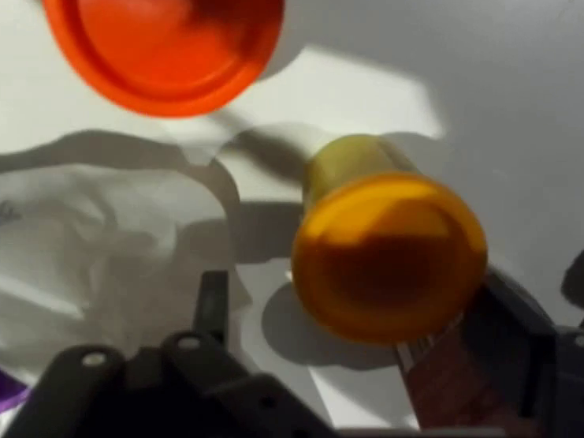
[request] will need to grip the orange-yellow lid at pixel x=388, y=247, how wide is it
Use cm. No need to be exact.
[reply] 5 centimeters
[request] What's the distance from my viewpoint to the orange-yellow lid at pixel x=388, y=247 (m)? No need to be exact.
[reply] 0.15 meters
